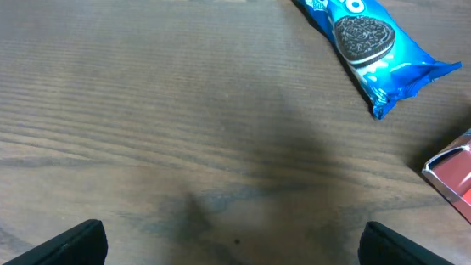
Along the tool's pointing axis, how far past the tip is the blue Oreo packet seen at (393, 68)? 11.3 centimeters
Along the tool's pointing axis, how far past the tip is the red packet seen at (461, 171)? 5.3 centimeters
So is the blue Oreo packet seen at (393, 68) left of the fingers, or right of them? Right
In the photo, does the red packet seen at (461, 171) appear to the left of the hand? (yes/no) No
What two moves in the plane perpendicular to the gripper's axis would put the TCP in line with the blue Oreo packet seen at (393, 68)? 10.9 centimeters to the right; 3.4 centimeters up
